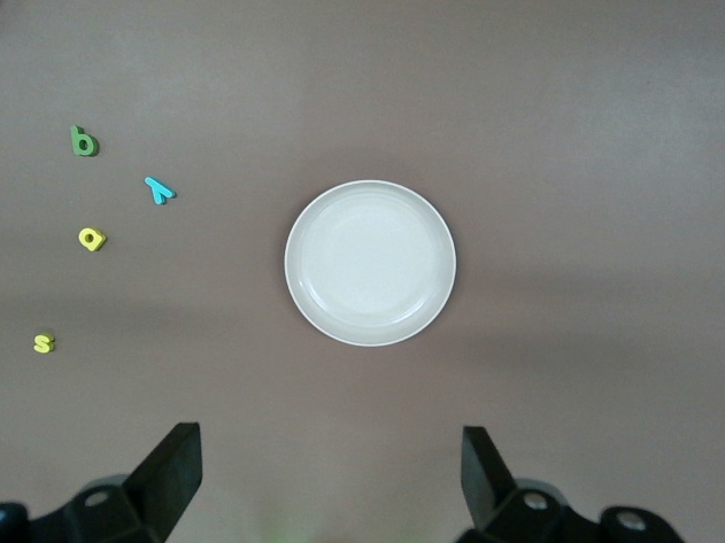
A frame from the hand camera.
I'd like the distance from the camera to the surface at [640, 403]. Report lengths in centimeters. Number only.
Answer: 56.9
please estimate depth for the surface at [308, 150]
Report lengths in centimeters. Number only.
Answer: 51.0
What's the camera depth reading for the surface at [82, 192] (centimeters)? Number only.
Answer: 53.1
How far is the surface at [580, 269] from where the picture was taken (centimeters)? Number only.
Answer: 53.0
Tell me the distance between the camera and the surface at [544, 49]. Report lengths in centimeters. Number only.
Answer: 47.5
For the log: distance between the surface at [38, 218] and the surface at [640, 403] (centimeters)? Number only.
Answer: 79.4
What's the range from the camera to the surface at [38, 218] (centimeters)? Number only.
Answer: 54.2
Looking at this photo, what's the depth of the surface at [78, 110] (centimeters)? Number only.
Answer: 50.9
